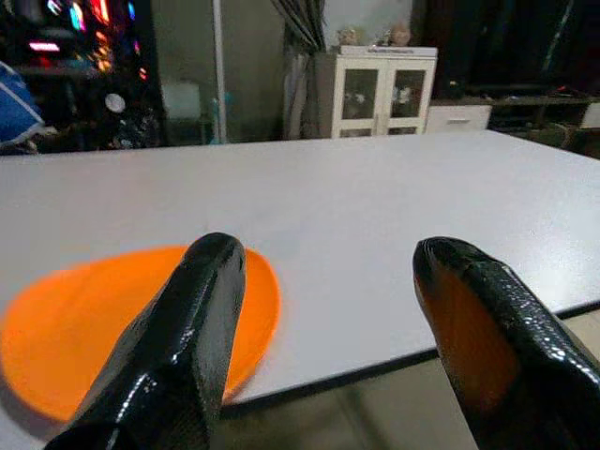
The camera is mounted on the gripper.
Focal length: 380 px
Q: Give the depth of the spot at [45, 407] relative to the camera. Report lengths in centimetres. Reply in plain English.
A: Relative to the camera, the spot at [45, 407] sits at a depth of 23.9 cm.
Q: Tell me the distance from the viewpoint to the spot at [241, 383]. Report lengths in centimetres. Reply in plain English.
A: The distance between the lens and the spot at [241, 383] is 26.0 cm.
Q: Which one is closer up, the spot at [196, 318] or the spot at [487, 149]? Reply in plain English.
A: Between the spot at [196, 318] and the spot at [487, 149], the one closer to the camera is the spot at [196, 318].
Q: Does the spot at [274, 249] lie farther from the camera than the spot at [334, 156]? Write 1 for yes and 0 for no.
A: 0
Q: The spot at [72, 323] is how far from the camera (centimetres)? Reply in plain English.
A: From the lens, the spot at [72, 323] is about 30.9 cm away.
